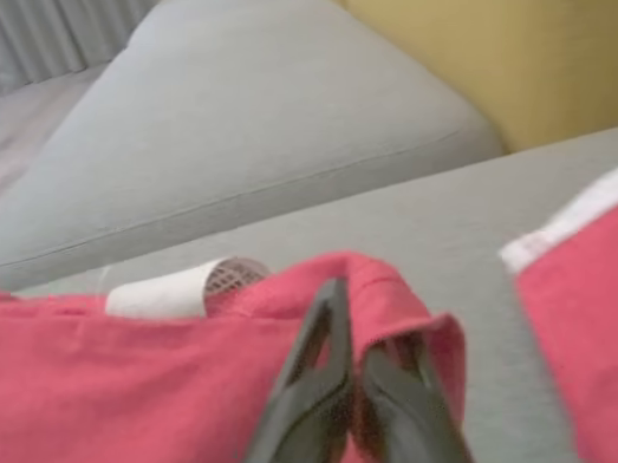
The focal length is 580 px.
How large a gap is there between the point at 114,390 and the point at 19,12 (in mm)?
3759

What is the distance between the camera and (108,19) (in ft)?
11.170

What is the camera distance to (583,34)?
473 millimetres

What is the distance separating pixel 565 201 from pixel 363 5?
102.7 cm

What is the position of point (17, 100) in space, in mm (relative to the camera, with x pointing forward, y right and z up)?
(3119, -1497, 671)

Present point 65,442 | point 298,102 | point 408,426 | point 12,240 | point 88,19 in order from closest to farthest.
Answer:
point 408,426
point 65,442
point 12,240
point 298,102
point 88,19

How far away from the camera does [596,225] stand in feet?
0.689

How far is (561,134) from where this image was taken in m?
0.524

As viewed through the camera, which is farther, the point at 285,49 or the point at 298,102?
the point at 285,49

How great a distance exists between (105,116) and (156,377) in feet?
2.416

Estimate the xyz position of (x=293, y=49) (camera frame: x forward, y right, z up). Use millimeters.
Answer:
(880, -22, 272)

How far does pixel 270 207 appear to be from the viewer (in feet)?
1.774

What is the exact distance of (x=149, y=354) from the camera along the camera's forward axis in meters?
0.129

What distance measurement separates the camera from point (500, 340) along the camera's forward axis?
0.745 ft

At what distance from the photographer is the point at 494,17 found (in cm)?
56.1

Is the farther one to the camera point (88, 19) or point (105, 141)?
point (88, 19)

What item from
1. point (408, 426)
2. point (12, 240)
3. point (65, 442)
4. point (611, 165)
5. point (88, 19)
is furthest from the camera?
point (88, 19)

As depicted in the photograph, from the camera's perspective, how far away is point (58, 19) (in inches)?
132.47

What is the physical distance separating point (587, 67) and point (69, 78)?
3297 mm

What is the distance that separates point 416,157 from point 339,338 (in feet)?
1.568

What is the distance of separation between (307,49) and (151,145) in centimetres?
33.0

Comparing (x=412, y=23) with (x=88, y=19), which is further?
(x=88, y=19)

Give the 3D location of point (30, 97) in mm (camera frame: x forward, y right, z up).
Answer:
(3141, -1441, 694)
